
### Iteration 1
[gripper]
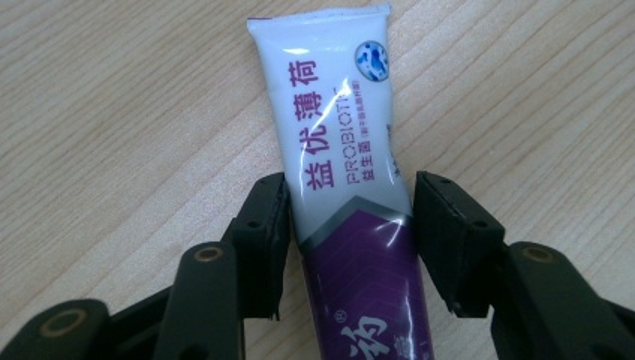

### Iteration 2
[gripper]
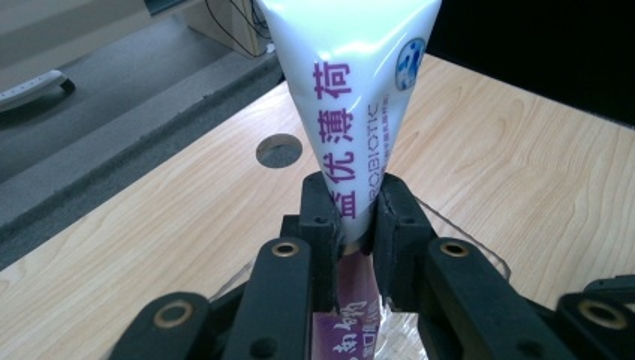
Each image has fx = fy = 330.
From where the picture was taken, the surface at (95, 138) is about 127.2cm away.
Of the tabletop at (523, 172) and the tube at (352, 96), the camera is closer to the tube.
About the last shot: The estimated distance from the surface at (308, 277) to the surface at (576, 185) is 32.9cm.
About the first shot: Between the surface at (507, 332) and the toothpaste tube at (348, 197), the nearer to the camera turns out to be the surface at (507, 332).
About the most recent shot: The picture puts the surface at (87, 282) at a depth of 26.8cm.
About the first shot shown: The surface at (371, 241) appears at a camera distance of 8.2cm.
